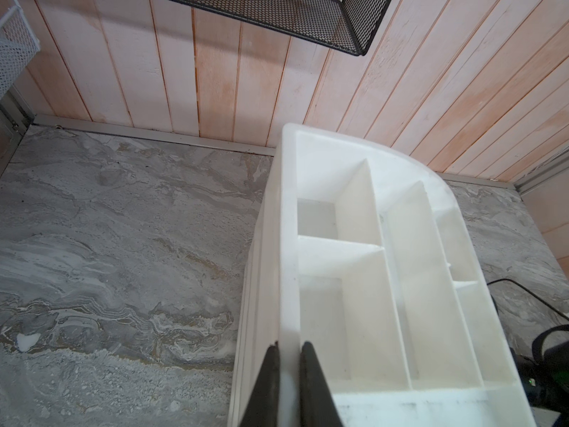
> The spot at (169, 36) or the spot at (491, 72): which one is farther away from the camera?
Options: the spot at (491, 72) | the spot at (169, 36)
the spot at (491, 72)
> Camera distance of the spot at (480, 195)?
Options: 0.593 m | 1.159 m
0.593 m
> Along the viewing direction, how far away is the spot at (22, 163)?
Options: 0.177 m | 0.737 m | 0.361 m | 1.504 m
0.361 m
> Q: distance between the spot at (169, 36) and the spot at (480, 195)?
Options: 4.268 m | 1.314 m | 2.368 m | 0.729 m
0.729 m
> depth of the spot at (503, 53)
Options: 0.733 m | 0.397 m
0.397 m
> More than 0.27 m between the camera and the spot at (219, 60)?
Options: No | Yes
Yes
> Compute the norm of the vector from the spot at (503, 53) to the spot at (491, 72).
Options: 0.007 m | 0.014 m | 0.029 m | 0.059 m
0.029 m
